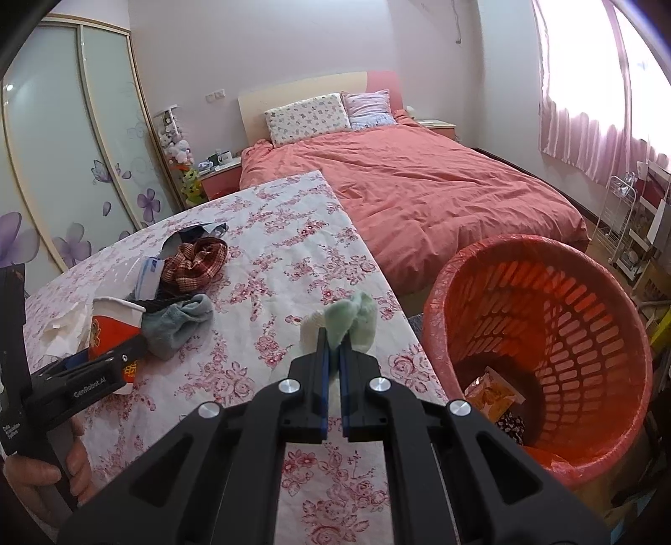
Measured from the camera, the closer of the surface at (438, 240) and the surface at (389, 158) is the surface at (438, 240).
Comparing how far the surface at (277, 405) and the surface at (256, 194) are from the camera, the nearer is the surface at (277, 405).
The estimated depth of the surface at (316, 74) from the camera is 184.6 cm.
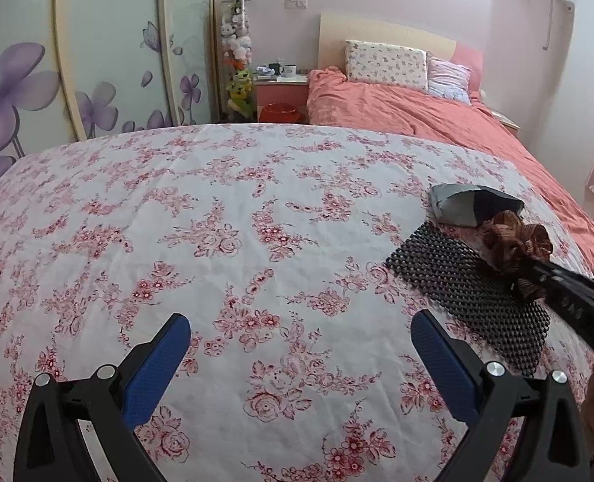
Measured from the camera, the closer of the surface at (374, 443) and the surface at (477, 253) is the surface at (374, 443).
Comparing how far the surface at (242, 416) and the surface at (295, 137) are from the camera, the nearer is the surface at (242, 416).
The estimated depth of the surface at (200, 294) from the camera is 17.5 cm.
